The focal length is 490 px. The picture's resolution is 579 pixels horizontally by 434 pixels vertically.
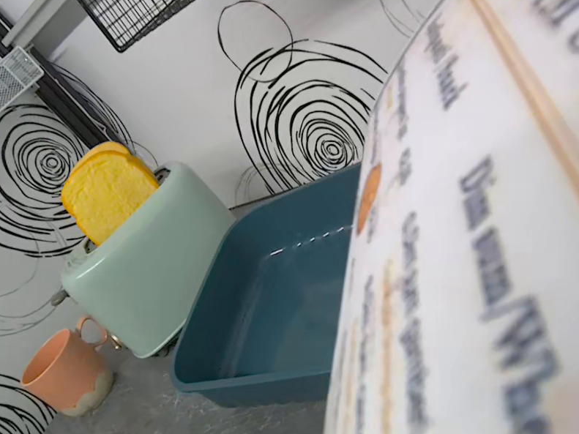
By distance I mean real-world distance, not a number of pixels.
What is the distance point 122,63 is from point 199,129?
0.162 m

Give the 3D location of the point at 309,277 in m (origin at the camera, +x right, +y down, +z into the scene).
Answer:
(0.025, 0.069, 0.586)

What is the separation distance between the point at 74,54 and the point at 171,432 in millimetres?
653

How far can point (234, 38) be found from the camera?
0.732 meters

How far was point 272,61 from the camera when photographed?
72.9cm

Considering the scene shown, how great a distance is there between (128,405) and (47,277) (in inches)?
13.07

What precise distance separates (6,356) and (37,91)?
1.436 feet

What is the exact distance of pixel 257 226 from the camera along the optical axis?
64.2 cm

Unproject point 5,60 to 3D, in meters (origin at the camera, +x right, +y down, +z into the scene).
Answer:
(-0.463, -0.236, 0.837)

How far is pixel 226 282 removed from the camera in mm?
609

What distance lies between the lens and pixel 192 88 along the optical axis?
0.832 meters

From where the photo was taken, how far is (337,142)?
2.531 ft

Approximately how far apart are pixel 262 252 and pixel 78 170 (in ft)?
0.834

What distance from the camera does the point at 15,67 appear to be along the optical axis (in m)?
0.817

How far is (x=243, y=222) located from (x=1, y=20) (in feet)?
1.942

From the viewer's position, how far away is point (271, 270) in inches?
25.31

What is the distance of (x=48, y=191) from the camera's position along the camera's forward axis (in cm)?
90.6

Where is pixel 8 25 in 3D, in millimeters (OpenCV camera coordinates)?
(-484, -305, 887)
